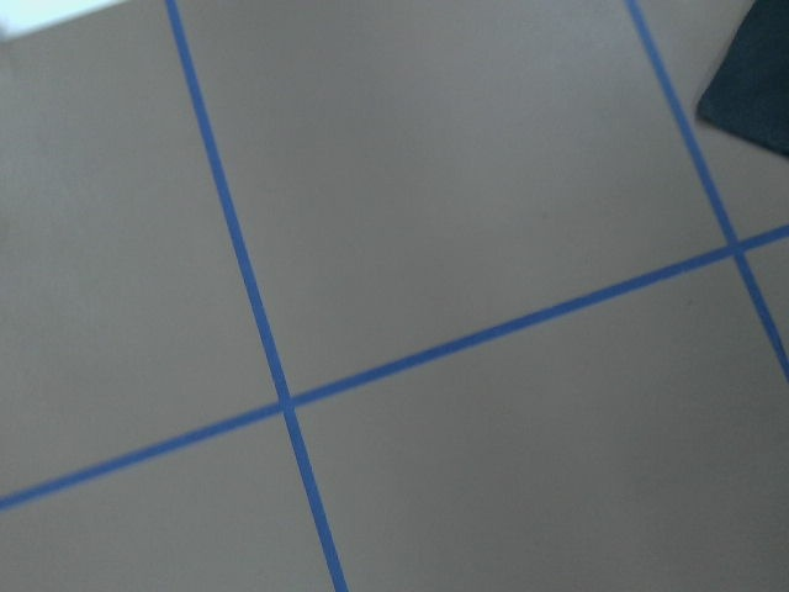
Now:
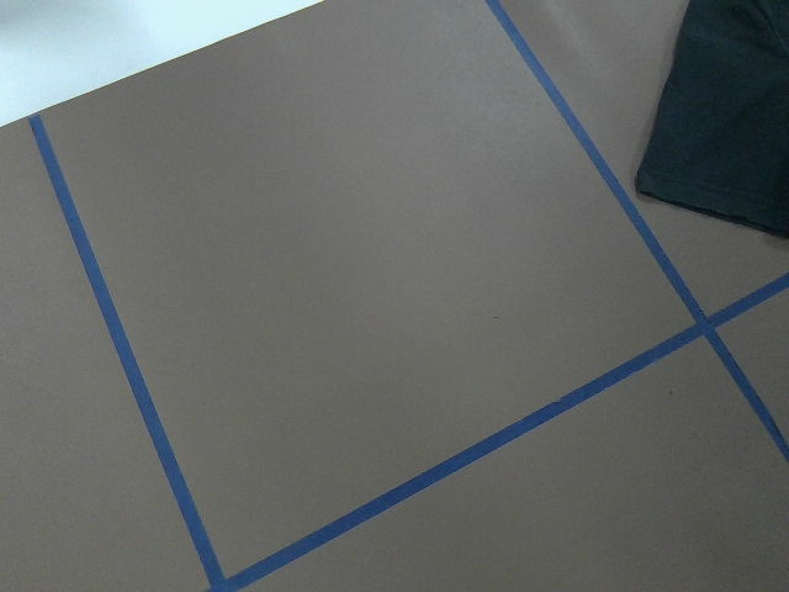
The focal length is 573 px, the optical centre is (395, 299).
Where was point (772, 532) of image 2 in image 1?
[756, 432]
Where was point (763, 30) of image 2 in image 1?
out of view
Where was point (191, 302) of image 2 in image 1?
[283, 170]
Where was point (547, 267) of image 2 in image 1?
[599, 177]
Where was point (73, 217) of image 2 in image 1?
[191, 85]
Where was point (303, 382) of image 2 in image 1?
[369, 250]
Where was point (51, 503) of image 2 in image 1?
[160, 317]
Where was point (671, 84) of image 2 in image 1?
[752, 15]
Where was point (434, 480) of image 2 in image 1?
[468, 344]
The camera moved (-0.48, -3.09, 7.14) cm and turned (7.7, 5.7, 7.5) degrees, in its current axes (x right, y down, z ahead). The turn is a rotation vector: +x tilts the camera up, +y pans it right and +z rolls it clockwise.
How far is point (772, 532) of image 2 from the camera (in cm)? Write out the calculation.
In image 1: (756, 432)
Lens distortion: small
Without the rotation = (756, 432) rotated by (-7.7, -5.7, -7.5) degrees = (710, 461)
Shift in y = 461 - 532 = -71 px
Pixels from centre = 461 - 299 = 162 px
Depth = (focal length * move down - pixels from centre * move ahead) / shift = (573 * (-3.09) - 162 * 7.14) / (-71) = (-1770.57 - 1156.68) / (-71) = -2927.25 / (-71) = 41.2 cm
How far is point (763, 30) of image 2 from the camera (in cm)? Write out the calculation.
In image 1: out of view, so can't triangulate
Depth ~ 51.8 cm
